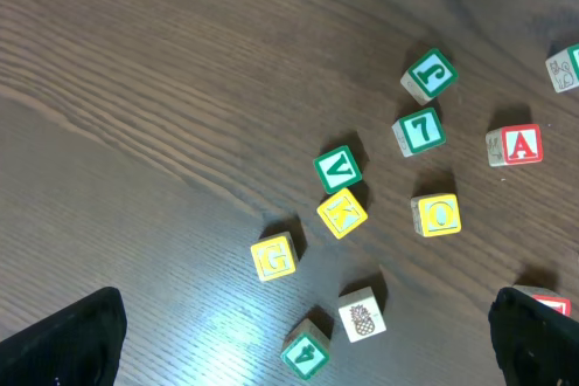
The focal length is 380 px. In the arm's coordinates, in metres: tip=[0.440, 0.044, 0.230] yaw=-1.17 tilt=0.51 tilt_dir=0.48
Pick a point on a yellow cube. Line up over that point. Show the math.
Yellow cube: pixel (343, 215)
Where the gripper would land: (313, 228)
Error right in the image ≈ 0.024 m
Error up in the image ≈ 0.013 m
Image right, in the arm's axes = (cos(yaw), sin(yaw)) = (cos(-1.17), sin(-1.17)) = (0.390, -0.921)
Image up, in the arm's axes = (-sin(yaw), cos(yaw)) = (0.921, 0.390)
Move = error right · image right + error up · image up = 0.024 · (0.390, -0.921) + 0.013 · (0.921, 0.390) = (0.021, -0.017) m
Goal = tip + move = (0.440, 0.044) + (0.021, -0.017) = (0.461, 0.027) m
Length of the move = √(0.021² + (-0.017)²) = 0.027 m
Lined up before moving (within 0.02 m)? 0.027 ≥ 0.02, so no
